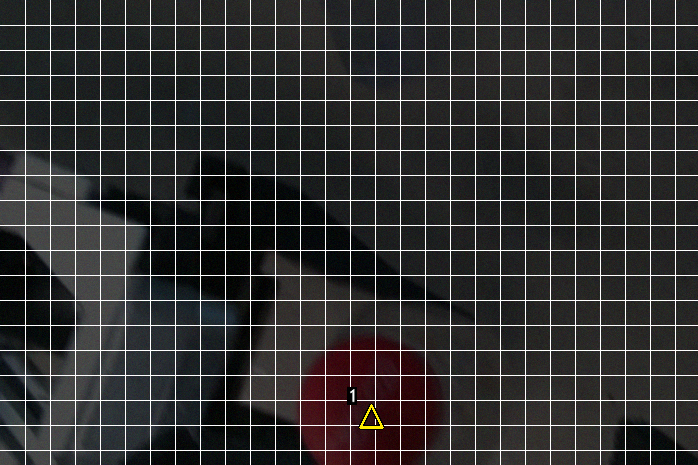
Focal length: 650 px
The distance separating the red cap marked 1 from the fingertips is 33 mm.
